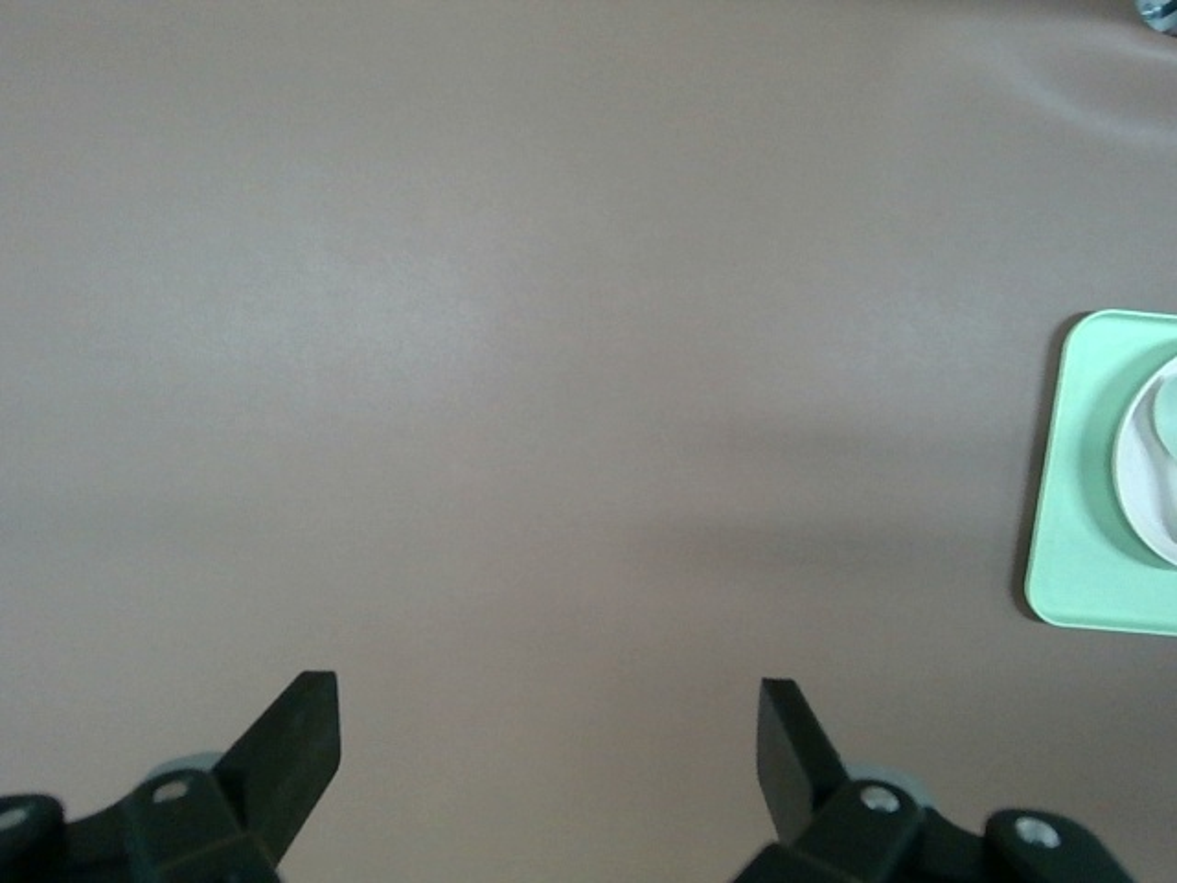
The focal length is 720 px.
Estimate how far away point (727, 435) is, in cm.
59.0
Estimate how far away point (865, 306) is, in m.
0.583
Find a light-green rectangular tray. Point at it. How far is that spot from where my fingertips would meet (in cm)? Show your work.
Where the fingertips would meet: at (549, 718), depth ~ 16.4 cm
Light-green rectangular tray: at (1093, 578), depth ~ 60.0 cm
Forward = object depth - fingertip depth = 60.0 - 16.4 = 43.6 cm
Right of the fingertips ~ 43.4 cm
Down from the fingertips ~ 4.7 cm
Distance = sqrt(forward**2 + right**2 + down**2) = sqrt(43.6**2 + 43.4**2 + 4.7**2) = 61.7 cm
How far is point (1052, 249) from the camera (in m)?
0.580
